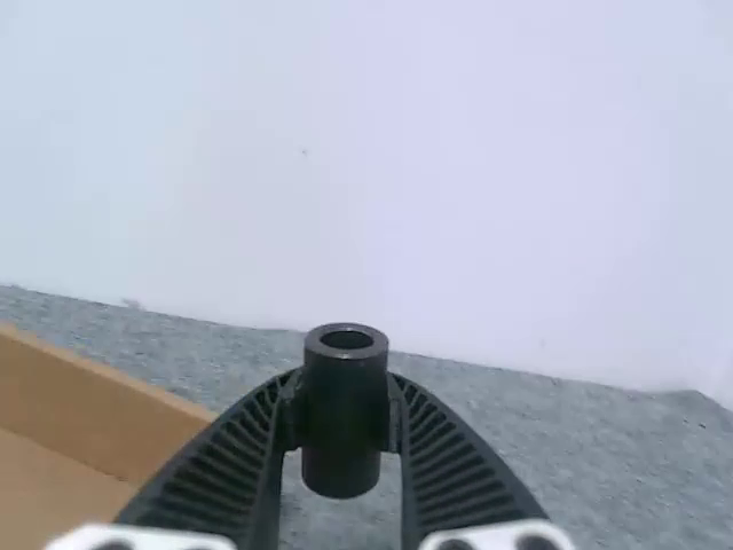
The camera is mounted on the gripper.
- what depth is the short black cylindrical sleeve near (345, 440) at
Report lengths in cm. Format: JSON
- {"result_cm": 11.7}
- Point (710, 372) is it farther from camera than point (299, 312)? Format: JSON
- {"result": true}
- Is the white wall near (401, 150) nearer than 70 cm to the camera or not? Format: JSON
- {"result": true}
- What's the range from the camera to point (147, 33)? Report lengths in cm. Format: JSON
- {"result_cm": 32.1}
